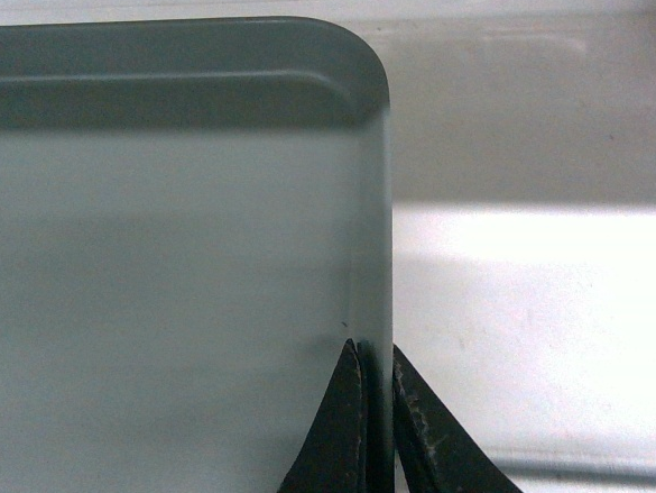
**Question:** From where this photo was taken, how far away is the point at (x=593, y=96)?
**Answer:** 13.0 inches

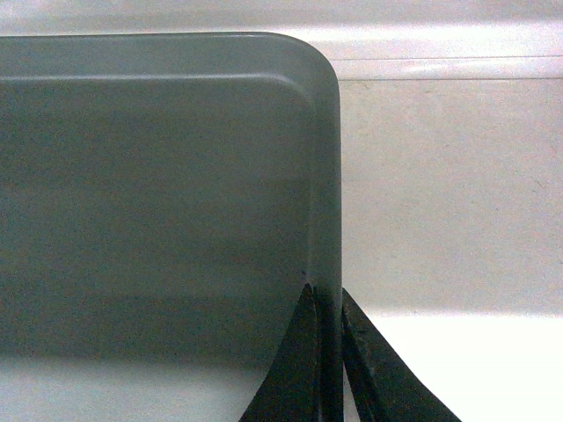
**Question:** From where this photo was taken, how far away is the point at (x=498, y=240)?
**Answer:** 8.6 inches

